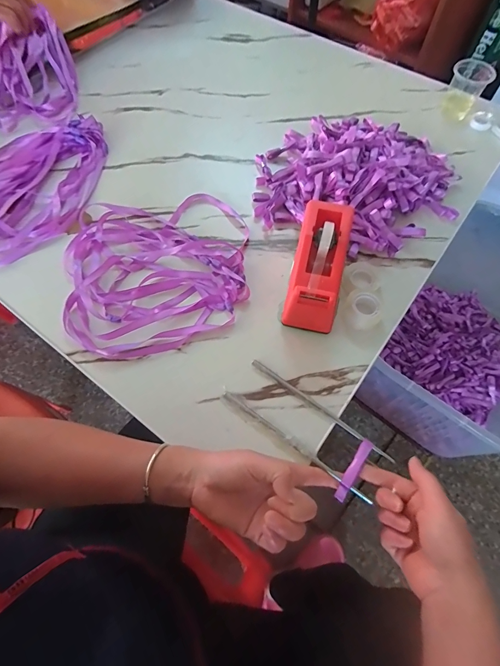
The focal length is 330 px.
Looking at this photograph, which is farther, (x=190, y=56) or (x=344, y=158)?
(x=190, y=56)

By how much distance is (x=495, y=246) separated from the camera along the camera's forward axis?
1.28 meters

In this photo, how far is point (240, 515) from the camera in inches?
11.85

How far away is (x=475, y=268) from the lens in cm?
134.5

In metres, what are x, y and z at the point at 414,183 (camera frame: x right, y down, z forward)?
(0.237, -0.216, 0.480)

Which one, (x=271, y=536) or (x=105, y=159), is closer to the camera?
(x=271, y=536)

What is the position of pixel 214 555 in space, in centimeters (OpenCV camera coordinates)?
(-9.7, 61.6, 91.3)

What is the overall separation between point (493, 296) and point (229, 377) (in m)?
1.37

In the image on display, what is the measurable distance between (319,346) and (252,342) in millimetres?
82

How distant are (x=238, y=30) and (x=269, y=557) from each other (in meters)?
1.26

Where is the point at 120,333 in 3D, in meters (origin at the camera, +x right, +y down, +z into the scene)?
(-0.155, 0.001, 0.400)

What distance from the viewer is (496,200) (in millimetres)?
1331

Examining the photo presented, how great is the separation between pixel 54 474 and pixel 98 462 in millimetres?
37

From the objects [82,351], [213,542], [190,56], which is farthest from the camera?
[213,542]

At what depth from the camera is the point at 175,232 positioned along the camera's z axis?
18.78 inches

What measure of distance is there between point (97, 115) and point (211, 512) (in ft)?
2.19

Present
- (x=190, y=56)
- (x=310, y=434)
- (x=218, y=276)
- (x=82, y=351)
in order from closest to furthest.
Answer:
(x=310, y=434) → (x=82, y=351) → (x=218, y=276) → (x=190, y=56)

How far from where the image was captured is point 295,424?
35.8 cm

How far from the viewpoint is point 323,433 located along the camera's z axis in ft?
1.16

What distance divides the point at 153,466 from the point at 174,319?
179mm

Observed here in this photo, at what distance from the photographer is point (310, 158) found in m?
0.50

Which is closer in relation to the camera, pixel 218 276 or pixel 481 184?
pixel 218 276

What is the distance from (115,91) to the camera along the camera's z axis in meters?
0.64
